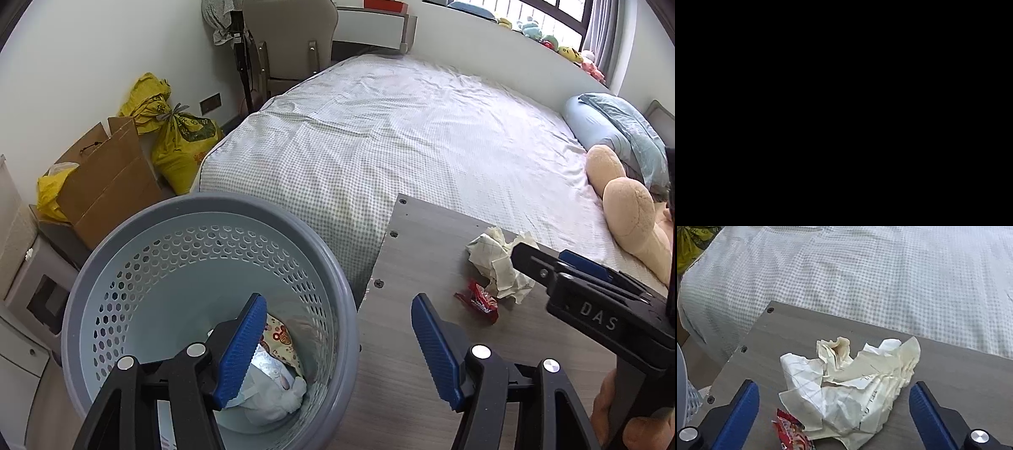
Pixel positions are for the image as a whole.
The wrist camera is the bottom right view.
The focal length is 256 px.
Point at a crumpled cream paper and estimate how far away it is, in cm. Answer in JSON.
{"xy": [851, 385], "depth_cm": 14.3}
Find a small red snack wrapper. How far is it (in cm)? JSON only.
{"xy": [795, 440], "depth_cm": 14.6}
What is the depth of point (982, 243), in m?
0.393
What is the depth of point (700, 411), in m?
0.189
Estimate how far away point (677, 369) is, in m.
0.203
